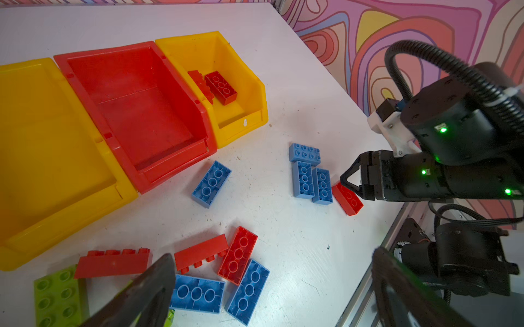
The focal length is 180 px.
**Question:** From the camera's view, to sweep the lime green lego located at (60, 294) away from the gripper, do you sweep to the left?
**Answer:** yes

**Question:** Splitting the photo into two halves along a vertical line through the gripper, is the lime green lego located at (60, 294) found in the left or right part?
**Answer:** left

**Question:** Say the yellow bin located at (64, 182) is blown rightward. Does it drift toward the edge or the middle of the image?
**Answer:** the middle

